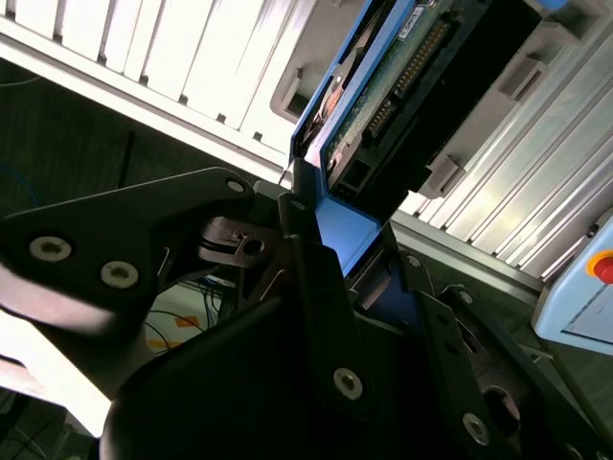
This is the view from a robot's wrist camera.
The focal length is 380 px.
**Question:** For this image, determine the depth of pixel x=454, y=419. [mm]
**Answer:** 69 mm

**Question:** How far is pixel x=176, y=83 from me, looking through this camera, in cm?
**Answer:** 36.0 cm

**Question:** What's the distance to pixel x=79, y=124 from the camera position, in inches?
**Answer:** 47.8 in

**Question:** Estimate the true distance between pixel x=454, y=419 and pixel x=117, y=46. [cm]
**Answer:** 39.4 cm

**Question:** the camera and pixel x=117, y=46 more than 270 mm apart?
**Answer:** yep

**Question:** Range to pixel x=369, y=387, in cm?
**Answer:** 6.8 cm

